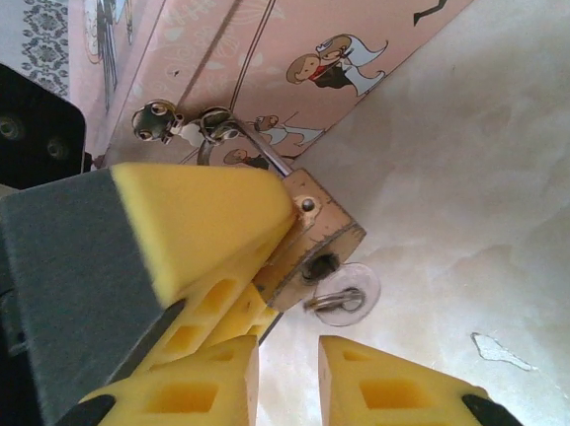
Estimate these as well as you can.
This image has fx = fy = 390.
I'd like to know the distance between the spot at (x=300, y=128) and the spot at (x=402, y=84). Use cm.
4.6 centimetres
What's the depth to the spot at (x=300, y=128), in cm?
16.9 centimetres
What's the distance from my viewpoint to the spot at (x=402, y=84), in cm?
14.3 centimetres
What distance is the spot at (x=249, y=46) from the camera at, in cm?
11.7 centimetres
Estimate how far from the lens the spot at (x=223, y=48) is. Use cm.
11.5 centimetres
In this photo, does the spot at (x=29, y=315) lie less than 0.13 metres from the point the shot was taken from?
yes
